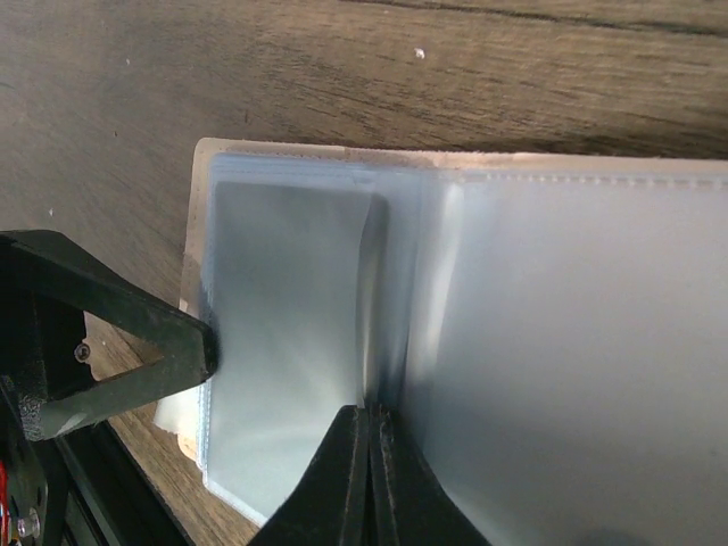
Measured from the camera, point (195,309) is 13.1 cm away.
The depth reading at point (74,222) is 21.4 cm.
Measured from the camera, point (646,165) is 6.6 cm away.
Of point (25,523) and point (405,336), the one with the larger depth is point (25,523).
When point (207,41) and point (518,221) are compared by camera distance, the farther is point (207,41).
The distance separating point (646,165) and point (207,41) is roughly 13.0 cm.
